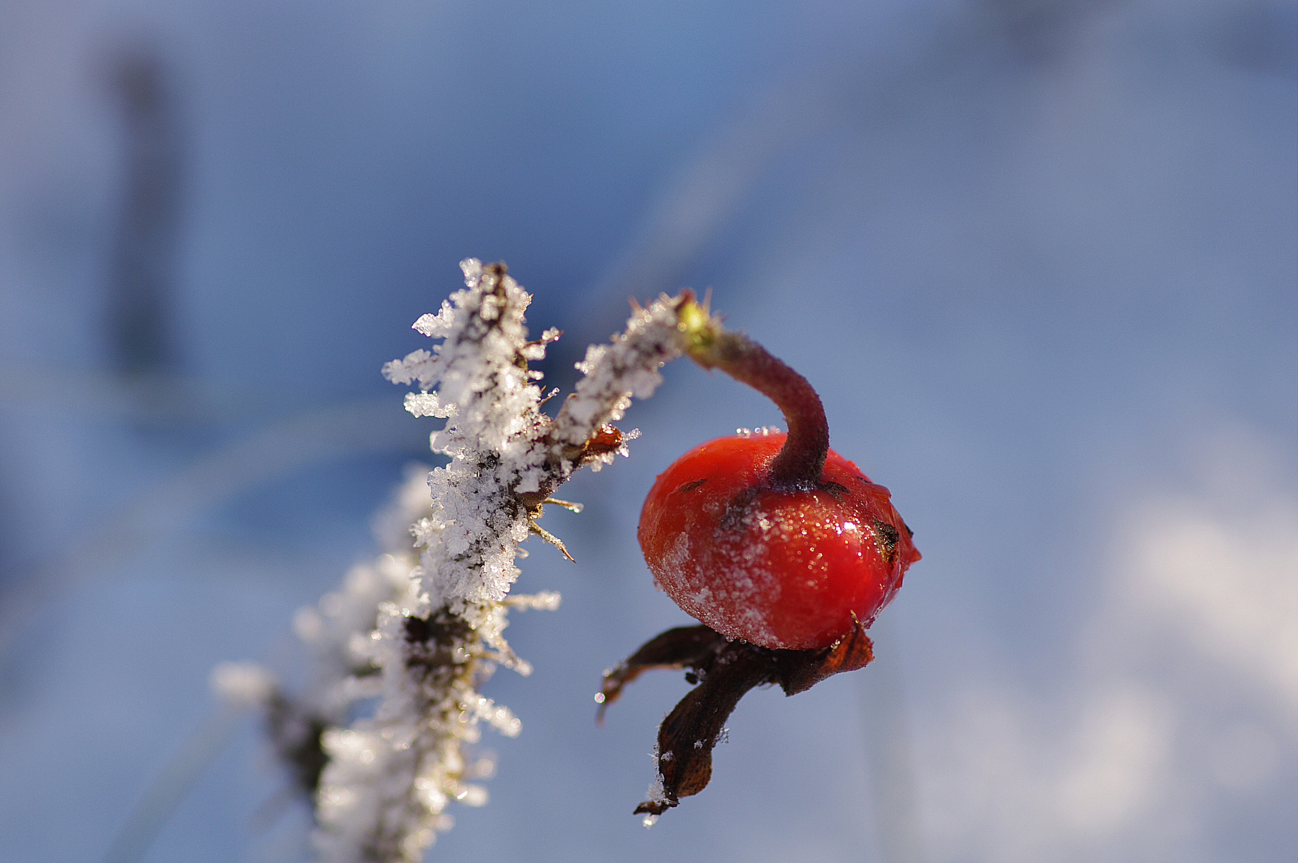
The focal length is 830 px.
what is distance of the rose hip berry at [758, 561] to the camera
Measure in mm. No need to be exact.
42 mm
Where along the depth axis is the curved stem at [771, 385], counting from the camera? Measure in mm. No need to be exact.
39 mm
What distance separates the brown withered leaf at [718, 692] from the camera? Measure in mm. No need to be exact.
49 mm
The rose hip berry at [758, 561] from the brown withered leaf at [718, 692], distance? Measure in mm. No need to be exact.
12 mm
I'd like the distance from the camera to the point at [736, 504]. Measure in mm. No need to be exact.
44 mm
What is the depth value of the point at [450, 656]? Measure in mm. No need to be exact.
56 mm
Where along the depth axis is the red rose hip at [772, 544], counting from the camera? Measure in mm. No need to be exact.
42 mm
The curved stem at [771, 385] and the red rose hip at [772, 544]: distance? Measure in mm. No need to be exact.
9 mm
